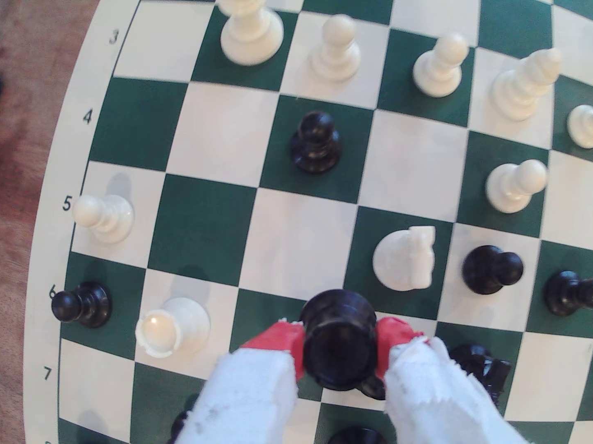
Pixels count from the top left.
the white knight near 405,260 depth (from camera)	16 cm
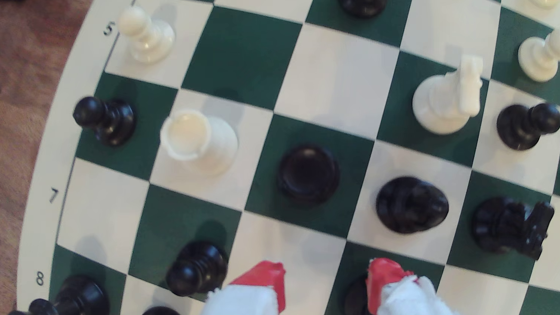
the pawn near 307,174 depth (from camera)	14 cm
